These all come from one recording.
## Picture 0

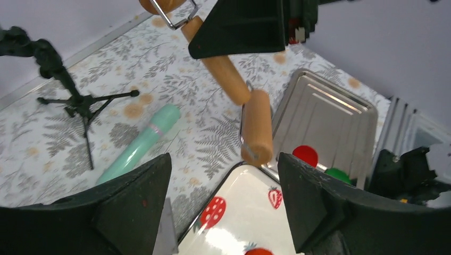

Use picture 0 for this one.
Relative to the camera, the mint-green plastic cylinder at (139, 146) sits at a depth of 17.0 inches.
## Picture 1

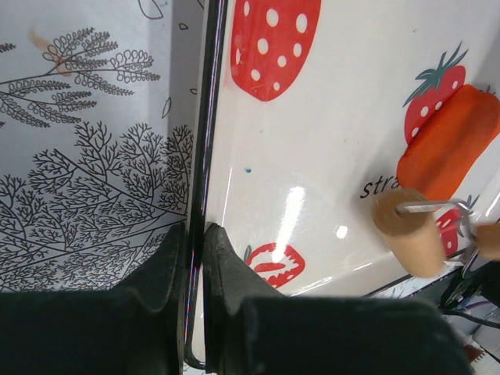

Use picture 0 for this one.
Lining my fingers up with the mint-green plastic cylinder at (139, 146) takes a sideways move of 6.4 inches left.
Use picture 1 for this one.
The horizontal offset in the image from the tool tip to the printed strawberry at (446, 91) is 5.6 inches right.
